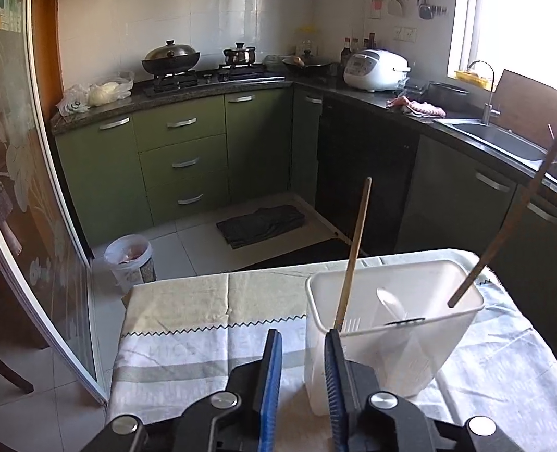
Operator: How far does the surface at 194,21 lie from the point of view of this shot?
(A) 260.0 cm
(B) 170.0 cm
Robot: (B) 170.0 cm
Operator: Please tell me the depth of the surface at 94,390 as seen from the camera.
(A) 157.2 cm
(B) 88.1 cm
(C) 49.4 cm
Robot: (B) 88.1 cm
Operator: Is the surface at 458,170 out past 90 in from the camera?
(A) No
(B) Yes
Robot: (A) No
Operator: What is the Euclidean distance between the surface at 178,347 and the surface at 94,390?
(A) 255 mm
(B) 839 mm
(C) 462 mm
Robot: (B) 839 mm
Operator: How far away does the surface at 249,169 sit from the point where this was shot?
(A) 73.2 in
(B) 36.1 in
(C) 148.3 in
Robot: (A) 73.2 in
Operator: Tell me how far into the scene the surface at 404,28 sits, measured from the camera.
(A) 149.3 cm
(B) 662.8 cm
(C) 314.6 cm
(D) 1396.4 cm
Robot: (A) 149.3 cm
